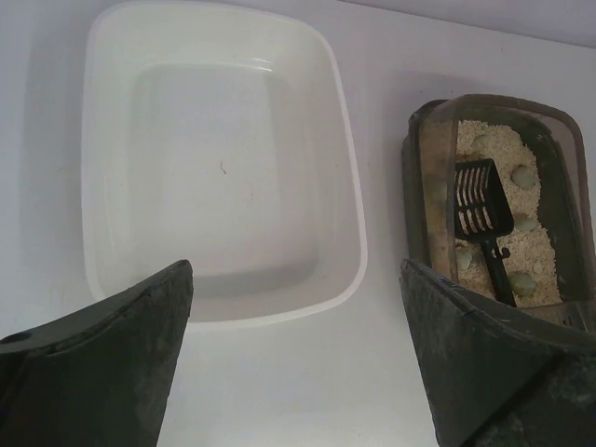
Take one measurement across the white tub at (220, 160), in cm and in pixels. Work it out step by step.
Real span ≈ 27.8 cm
Edge pixels: (82, 165), (355, 160)
Apparent span = √((355 - 82)² + (165 - 160)²) = 273 px
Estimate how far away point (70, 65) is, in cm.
43.1
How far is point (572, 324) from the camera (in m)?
0.471
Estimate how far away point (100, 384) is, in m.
0.080
